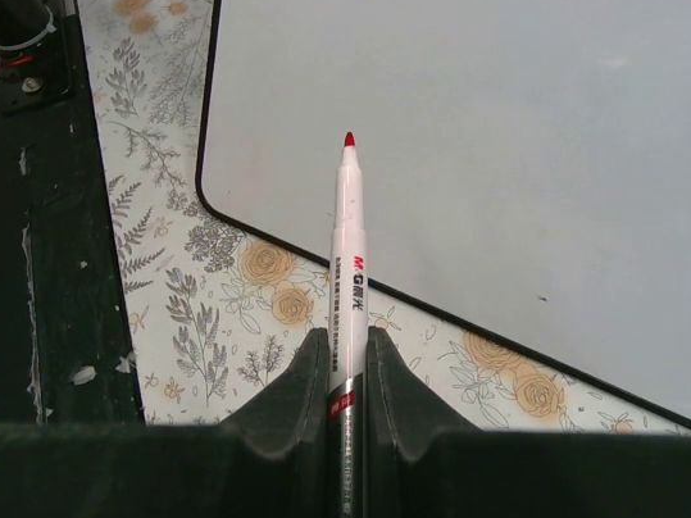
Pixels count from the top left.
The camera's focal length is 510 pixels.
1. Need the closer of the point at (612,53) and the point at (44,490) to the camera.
point at (44,490)
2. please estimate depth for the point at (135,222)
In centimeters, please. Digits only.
40.3
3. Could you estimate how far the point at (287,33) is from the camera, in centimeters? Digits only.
32.2
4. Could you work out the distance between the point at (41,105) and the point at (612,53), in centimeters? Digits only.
48.2
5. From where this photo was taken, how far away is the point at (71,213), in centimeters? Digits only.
41.8
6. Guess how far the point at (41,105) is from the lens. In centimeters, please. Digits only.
48.2
